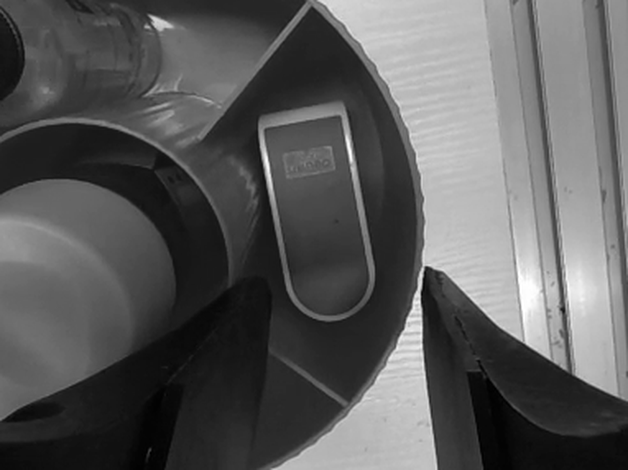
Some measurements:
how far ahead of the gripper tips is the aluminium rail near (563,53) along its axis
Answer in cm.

13.9 cm.

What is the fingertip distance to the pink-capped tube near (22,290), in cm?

7.0 cm.

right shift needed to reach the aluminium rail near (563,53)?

Yep.

